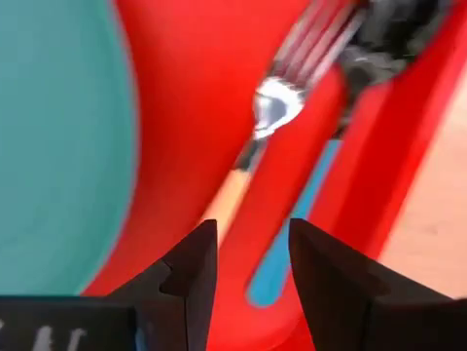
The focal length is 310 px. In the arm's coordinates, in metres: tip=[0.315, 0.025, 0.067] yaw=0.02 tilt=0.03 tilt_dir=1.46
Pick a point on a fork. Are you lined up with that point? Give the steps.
Fork: at (244, 175)
Going straight down, the gripper lands at: (240, 176)
Offset right in the picture ≈ 0.002 m
Offset up in the picture ≈ 0.000 m
Picture right, in the arm's axes = (cos(yaw), sin(yaw)) = (cos(0.02), sin(0.02)) = (1.000, 0.020)
Picture up, in the arm's axes = (-sin(yaw), cos(yaw)) = (-0.020, 1.000)
Move = offset right · picture right + offset up · picture up = 0.002 · (1.000, 0.020) + 0.000 · (-0.020, 1.000) = (0.002, 0.000) m
New position = tip + move = (0.315, 0.025) + (0.002, 0.000) = (0.317, 0.025) m
Length of the move = √(0.002² + 0.000²) = 0.002 m
Lined up (within 0.02 m)? 0.002 < 0.02, so yes
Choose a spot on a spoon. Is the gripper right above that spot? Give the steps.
Spoon: at (272, 271)
Going straight down, the gripper lands at: (240, 176)
Offset right in the picture ≈ 0.022 m
Offset up in the picture ≈ -0.063 m
Picture right, in the arm's axes = (cos(yaw), sin(yaw)) = (cos(0.02), sin(0.02)) = (1.000, 0.020)
Picture up, in the arm's axes = (-sin(yaw), cos(yaw)) = (-0.020, 1.000)
Move = offset right · picture right + offset up · picture up = 0.022 · (1.000, 0.020) + (-0.063) · (-0.020, 1.000) = (0.023, -0.063) m
New position = tip + move = (0.315, 0.025) + (0.023, -0.063) = (0.338, -0.038) m
Length of the move = √(0.023² + (-0.063)²) = 0.067 m
Lined up (within 0.02 m)? 0.067 ≥ 0.02, so no
